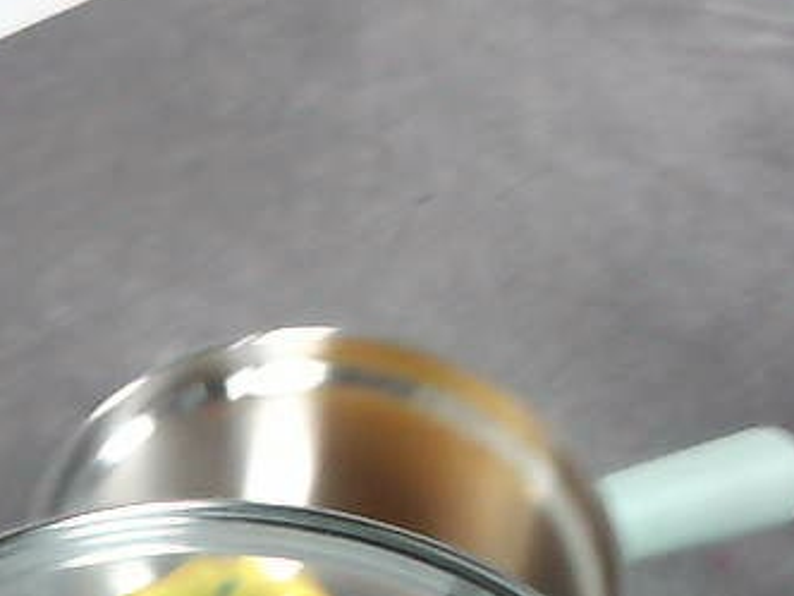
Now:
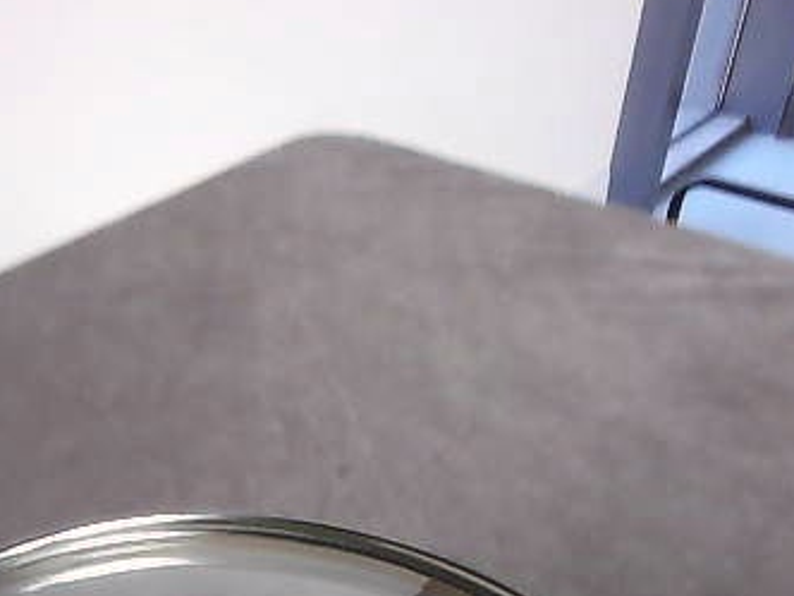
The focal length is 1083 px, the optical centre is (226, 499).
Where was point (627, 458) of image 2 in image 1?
[676, 204]
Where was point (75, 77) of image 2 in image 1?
out of view
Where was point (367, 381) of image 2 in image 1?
[455, 116]
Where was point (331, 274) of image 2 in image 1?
[433, 7]
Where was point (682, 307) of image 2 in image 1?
[758, 66]
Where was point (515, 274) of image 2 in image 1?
[608, 19]
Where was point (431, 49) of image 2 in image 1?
out of view
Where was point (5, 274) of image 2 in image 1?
out of view
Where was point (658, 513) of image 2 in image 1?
[692, 254]
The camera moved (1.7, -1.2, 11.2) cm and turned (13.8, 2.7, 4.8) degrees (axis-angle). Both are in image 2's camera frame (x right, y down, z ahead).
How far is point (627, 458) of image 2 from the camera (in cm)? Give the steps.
Match in image 1: (676, 204)
Lens distortion: small
Corrected for the turn = (676, 204) rotated by (-13.8, -2.7, -4.8) degrees = (587, 442)
Shift in x = 587 - 627 = -40 px
Pixels from centre = 587 - 226 = 361 px
Depth = (focal length * move right - pixels from centre * move ahead) / shift = (1083 * 1.7 - 361 * 11.2) / (-40) = (1841.1 - 4043.2) / (-40) = -2202.1 / (-40) = 55.1 cm
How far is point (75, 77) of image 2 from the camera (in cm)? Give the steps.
Match in image 1: out of view, so can't triangulate
Depth by eye ≈ 68.9 cm
